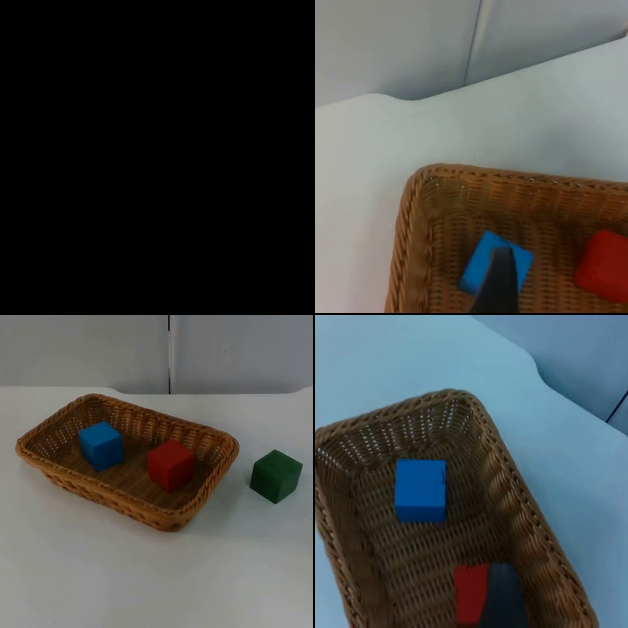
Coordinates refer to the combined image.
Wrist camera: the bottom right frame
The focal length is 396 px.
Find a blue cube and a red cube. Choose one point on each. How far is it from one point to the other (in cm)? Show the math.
Blue cube: pixel (421, 489), depth ≈ 38.3 cm
Red cube: pixel (469, 591), depth ≈ 34.9 cm
Offset in the image plane ≈ 9.9 cm
Depth offset = 38.3 - 34.9 = 3.4 cm
Total distance = sqrt(offset in the image plane^2 + depth offset^2) = sqrt(9.9^2 + 3.4^2) = 10.5 cm
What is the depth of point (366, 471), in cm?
44.4
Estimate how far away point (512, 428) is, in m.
0.486
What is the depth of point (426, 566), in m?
0.410
